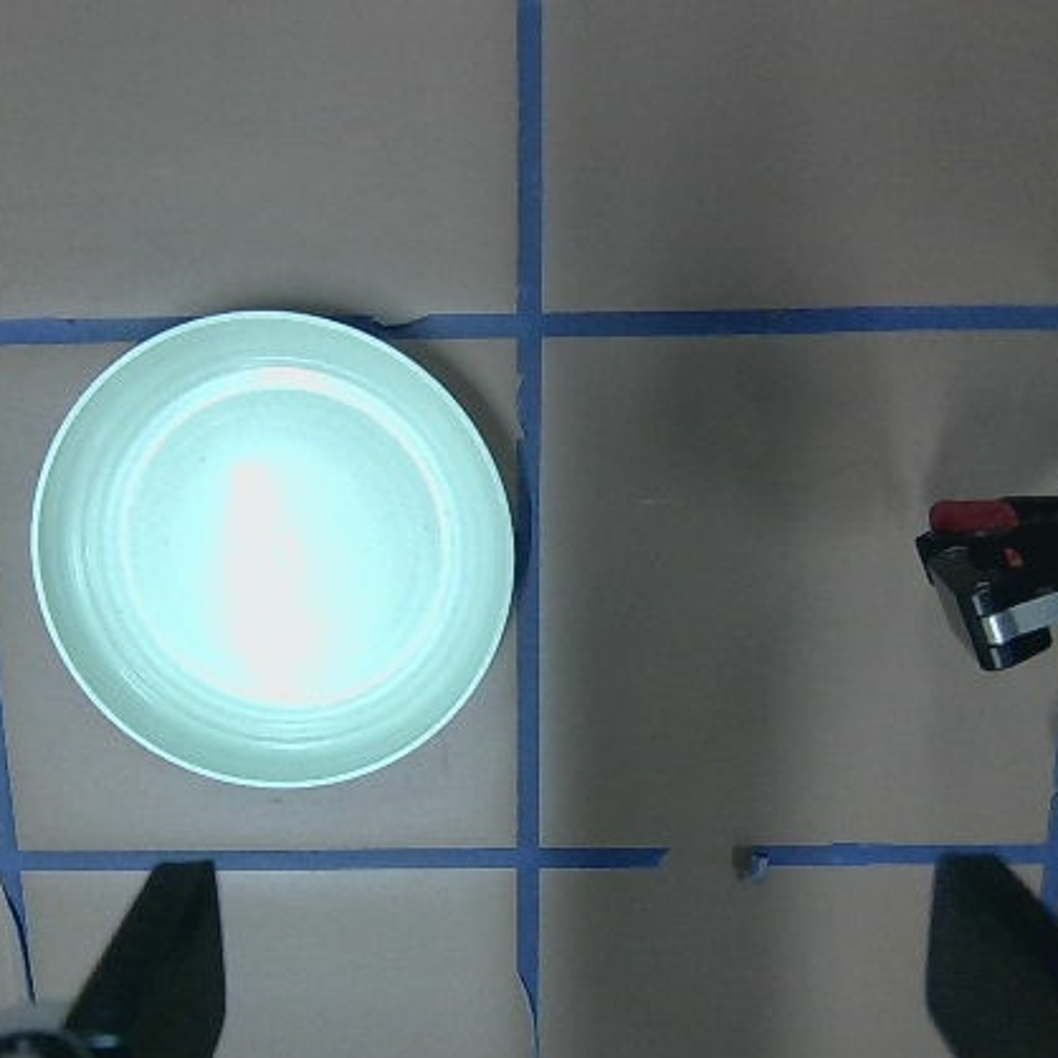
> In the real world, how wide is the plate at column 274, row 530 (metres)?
approximately 0.195 metres
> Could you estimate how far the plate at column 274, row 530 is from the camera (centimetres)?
approximately 49.4 centimetres
